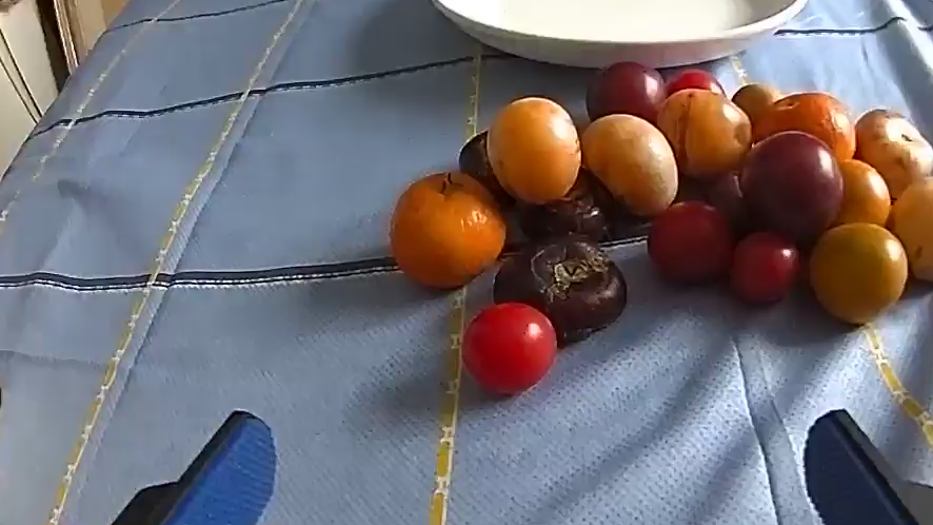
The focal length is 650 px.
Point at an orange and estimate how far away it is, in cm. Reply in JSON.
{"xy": [445, 230], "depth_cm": 24.2}
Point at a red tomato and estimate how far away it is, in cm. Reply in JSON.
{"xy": [510, 348], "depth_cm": 20.8}
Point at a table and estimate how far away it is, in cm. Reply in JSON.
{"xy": [294, 135], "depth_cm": 35.5}
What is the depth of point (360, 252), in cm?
28.1
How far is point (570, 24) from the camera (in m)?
0.41
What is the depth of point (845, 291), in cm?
21.5
